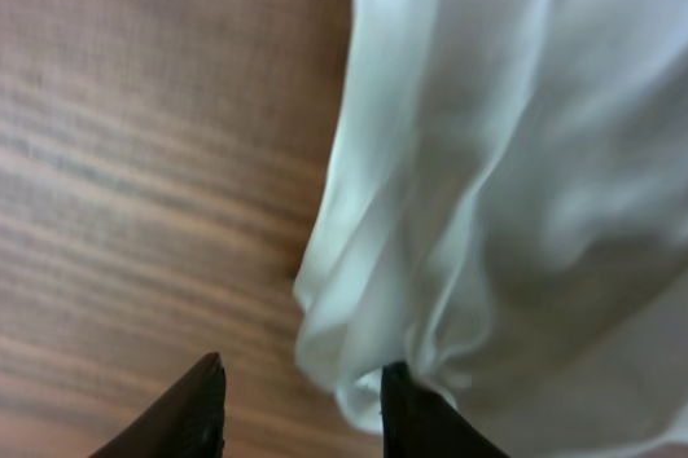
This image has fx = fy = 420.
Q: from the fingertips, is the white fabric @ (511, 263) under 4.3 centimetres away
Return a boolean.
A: false
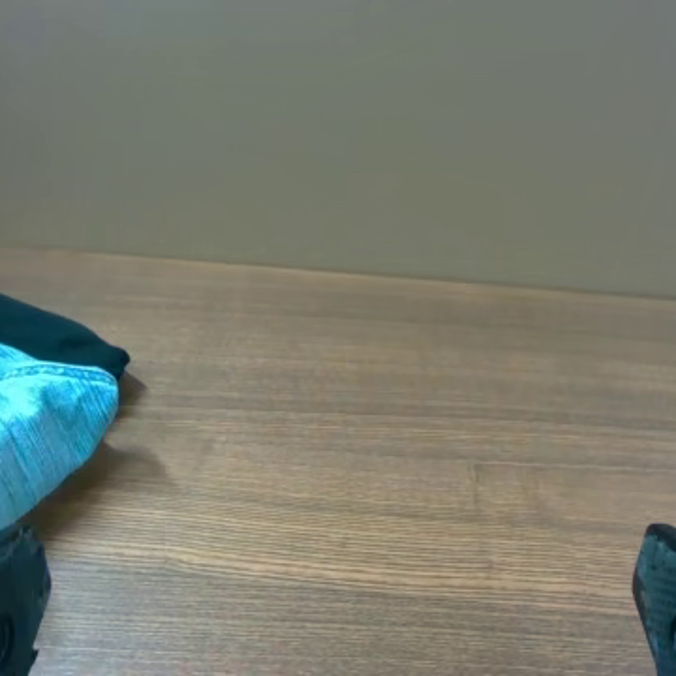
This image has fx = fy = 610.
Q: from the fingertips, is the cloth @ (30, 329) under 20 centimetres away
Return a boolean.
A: false
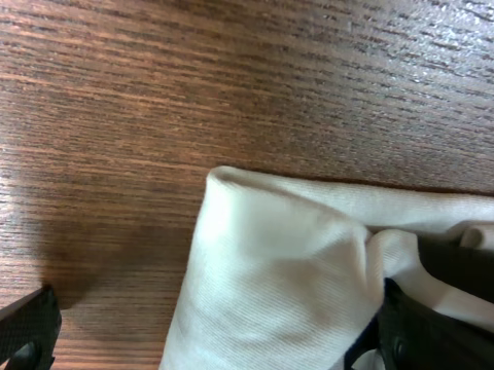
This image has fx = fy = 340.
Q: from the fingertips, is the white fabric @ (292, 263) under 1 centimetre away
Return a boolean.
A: false
